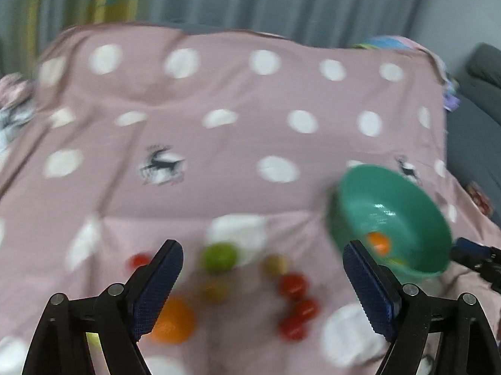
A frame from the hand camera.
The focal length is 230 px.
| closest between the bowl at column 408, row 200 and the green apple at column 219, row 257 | green apple |
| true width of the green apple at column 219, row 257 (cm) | 4.2 |
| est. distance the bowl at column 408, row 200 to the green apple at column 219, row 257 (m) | 0.329 |
